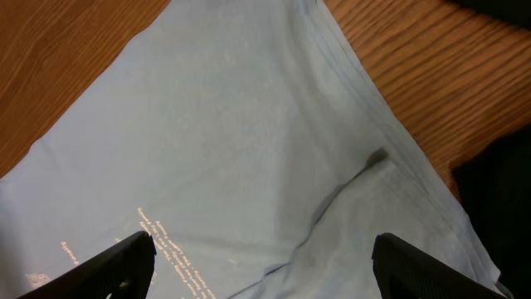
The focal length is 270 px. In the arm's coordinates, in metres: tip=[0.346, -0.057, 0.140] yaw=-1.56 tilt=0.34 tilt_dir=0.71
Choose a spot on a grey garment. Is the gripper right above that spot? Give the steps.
Grey garment: pixel (233, 119)
Where the gripper would land: (300, 160)
Error right in the image: about -0.063 m
Error up in the image: about 0.035 m
Image right, in the arm's axes = (cos(yaw), sin(yaw)) = (cos(-1.56), sin(-1.56)) = (0.011, -1.000)
Image up, in the arm's axes = (-sin(yaw), cos(yaw)) = (1.000, 0.011)
Move = error right * image right + error up * image up = -0.063 * (0.011, -1.000) + 0.035 * (1.000, 0.011) = (0.034, 0.063) m
Goal = tip + move = (0.346, -0.057) + (0.034, 0.063) = (0.380, 0.006) m
Length of the move = sqrt(0.034^2 + 0.063^2) = 0.072 m
Lined up (within 0.02 m)? 0.072 >= 0.02, so no
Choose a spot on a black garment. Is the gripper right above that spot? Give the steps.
Black garment: pixel (493, 177)
Where the gripper would land: (300, 160)
Error right in the image: about 0.136 m
Error up in the image: about 0.000 m
Image right, in the arm's axes = (cos(yaw), sin(yaw)) = (cos(-1.56), sin(-1.56)) = (0.011, -1.000)
Image up, in the arm's axes = (-sin(yaw), cos(yaw)) = (1.000, 0.011)
Move = error right * image right + error up * image up = 0.136 * (0.011, -1.000) + 0.000 * (1.000, 0.011) = (0.001, -0.136) m
Goal = tip + move = (0.346, -0.057) + (0.001, -0.136) = (0.347, -0.193) m
Length of the move = sqrt(0.001^2 + (-0.136)^2) = 0.136 m
Lined up (within 0.02 m)? 0.136 >= 0.02, so no
